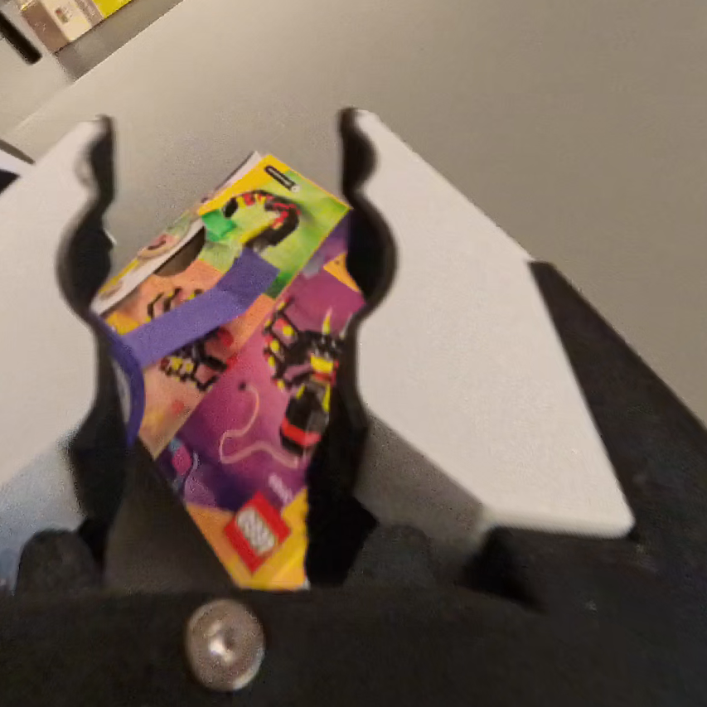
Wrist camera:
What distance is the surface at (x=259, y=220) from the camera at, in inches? 12.8 inches
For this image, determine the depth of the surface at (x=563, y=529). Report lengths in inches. 2.9 inches
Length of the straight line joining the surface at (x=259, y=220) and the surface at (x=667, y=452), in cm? 26.8 centimeters
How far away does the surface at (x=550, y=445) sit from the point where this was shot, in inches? 3.1 inches
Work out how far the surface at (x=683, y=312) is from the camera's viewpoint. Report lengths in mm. 303 millimeters
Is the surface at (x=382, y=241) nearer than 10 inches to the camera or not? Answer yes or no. yes
